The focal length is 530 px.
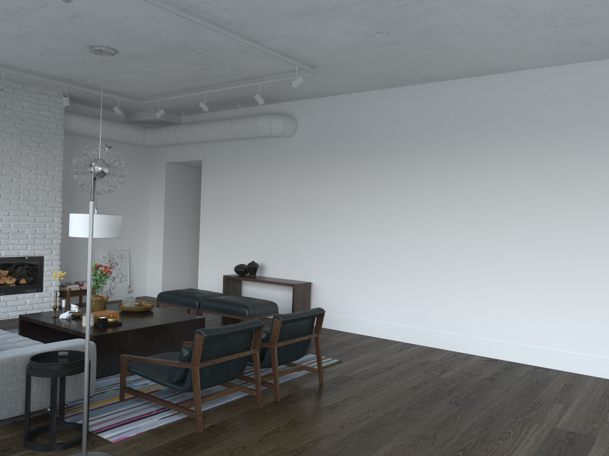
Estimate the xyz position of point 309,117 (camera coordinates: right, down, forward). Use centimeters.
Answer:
(7, -158, 753)

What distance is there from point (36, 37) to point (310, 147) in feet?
11.9

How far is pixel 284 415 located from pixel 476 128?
3.97 metres

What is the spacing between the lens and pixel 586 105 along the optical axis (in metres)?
5.44

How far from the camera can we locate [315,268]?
7.44 m

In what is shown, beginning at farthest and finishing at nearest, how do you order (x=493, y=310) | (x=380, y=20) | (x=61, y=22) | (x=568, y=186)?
(x=493, y=310) > (x=568, y=186) > (x=61, y=22) > (x=380, y=20)

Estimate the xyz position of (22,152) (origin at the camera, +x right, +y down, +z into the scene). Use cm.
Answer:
(-386, -103, 723)

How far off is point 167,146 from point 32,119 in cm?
246

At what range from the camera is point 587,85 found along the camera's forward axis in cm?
543

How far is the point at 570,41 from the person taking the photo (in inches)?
192

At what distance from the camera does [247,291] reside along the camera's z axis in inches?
323

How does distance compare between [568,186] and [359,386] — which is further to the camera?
[568,186]

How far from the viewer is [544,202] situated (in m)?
5.66

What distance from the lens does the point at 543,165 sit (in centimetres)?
567

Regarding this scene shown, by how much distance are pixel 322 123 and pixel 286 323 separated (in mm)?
3835

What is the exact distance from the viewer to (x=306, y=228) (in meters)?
7.54

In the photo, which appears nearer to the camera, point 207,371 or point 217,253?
point 207,371

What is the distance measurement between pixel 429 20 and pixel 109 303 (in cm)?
675

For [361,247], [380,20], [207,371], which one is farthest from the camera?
[361,247]

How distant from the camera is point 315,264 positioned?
744 centimetres

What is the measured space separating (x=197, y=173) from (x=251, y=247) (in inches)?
102

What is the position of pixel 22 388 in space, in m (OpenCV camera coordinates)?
(-1.84, 1.05, 3.44)

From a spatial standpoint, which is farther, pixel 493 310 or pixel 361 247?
pixel 361 247
